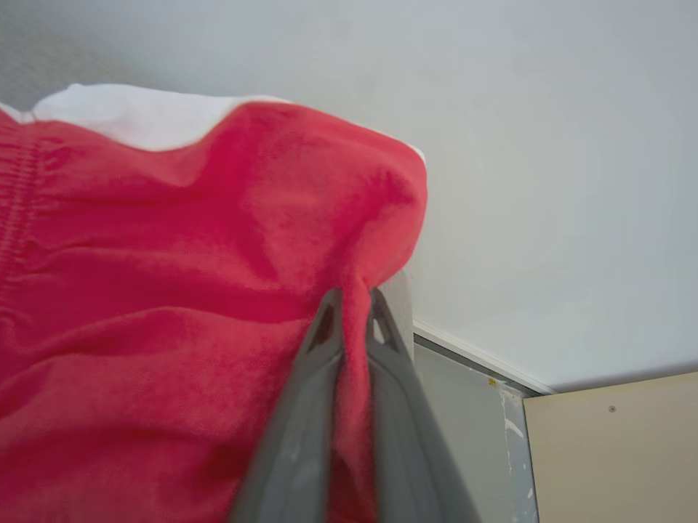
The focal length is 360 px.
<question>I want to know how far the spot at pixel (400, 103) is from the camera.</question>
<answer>332 millimeters</answer>
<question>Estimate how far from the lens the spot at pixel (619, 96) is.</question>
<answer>310 millimeters</answer>
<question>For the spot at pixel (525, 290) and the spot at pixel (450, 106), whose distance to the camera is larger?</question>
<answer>the spot at pixel (525, 290)</answer>
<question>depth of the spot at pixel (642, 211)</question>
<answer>395 millimeters</answer>
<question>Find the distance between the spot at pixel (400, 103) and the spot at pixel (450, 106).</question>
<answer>45 millimeters</answer>
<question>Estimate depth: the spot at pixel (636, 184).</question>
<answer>371 millimeters</answer>
